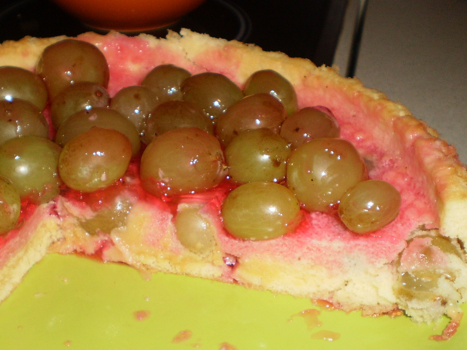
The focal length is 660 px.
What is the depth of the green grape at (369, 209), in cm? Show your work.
Edge pixels: (338, 206), (399, 206)
True span ≈ 1.8 cm
Span in the image = 399 − 338 = 61 px
Distance from the camera = focal length × true span / span in the image = 660 × 1.8 / 61 = 19.5 cm
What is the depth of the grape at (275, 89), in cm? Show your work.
Edge pixels: (244, 84), (297, 107)
True span ≈ 2.2 cm
Span in the image = √((297 − 244)² + (107 − 84)²) = 58 px
Distance from the camera = focal length × true span / span in the image = 660 × 2.2 / 58 = 25.0 cm
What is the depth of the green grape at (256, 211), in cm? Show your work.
Edge pixels: (221, 213), (301, 213)
True span ≈ 2.3 cm
Span in the image = 301 − 221 = 80 px
Distance from the camera = focal length × true span / span in the image = 660 × 2.3 / 80 = 19.0 cm
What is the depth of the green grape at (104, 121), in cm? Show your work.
Edge pixels: (57, 130), (140, 141)
True span ≈ 2.8 cm
Span in the image = √((140 − 57)² + (141 − 130)²) = 84 px
Distance from the camera = focal length × true span / span in the image = 660 × 2.8 / 84 = 22.0 cm
